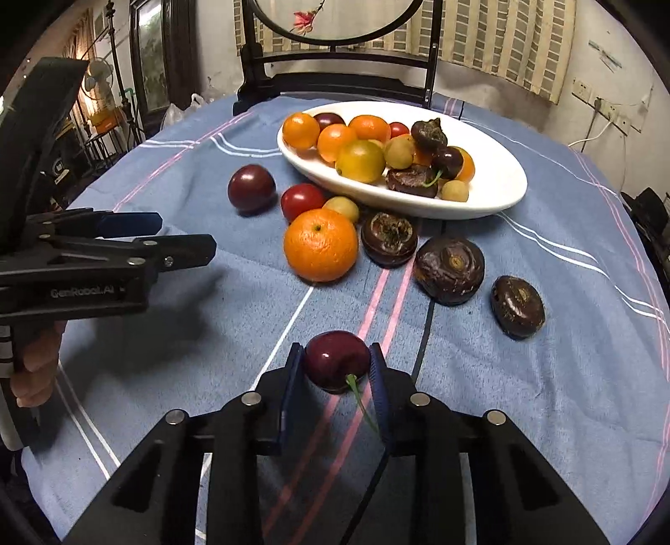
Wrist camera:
In this image, the depth of the dark red cherry near (335, 364) is roughly 10.6 centimetres.
For the dark red cherry near (335, 364), the width is 3.0 centimetres.
The real width of the orange near (320, 245) is roughly 4.3 centimetres.
